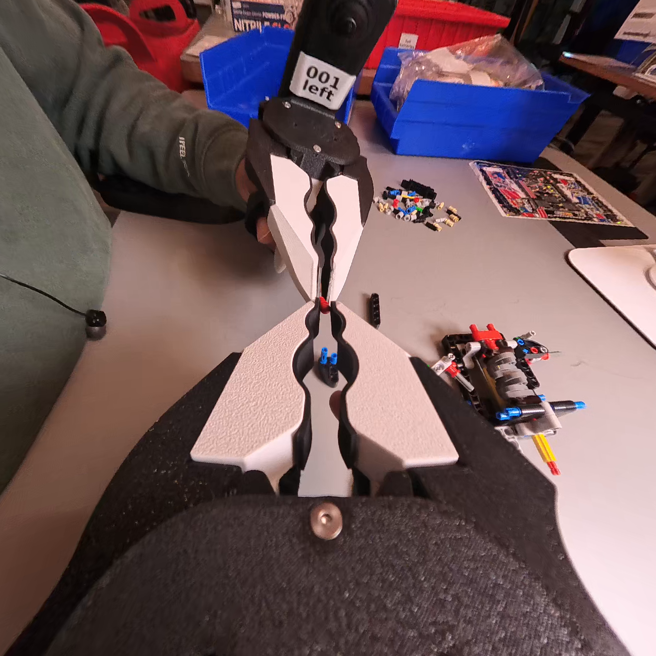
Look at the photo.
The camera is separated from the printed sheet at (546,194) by 44.0 cm.
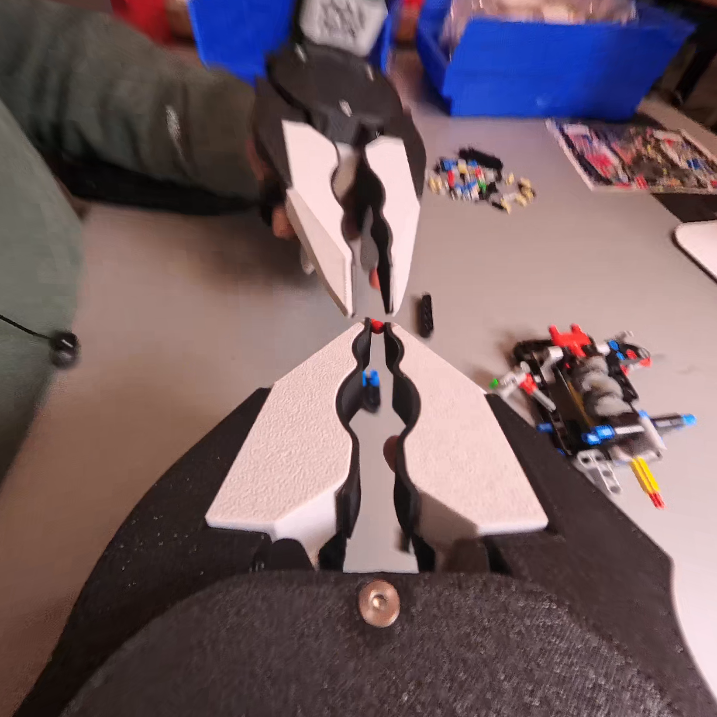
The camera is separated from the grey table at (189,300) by 26.4 cm.
